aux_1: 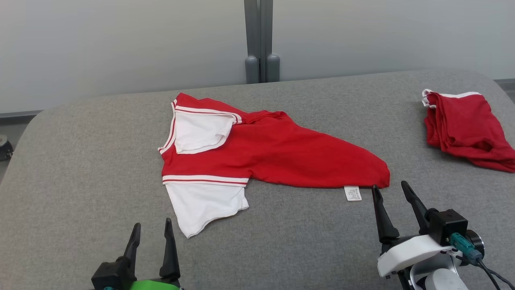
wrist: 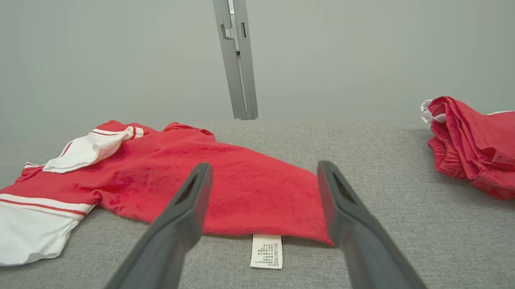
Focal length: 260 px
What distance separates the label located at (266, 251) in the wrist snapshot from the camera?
approximately 21.9 centimeters
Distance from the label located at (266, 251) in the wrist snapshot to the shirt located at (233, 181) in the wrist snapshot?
approximately 7.4 centimeters
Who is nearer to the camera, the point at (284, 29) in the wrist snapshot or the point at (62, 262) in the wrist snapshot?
the point at (62, 262) in the wrist snapshot
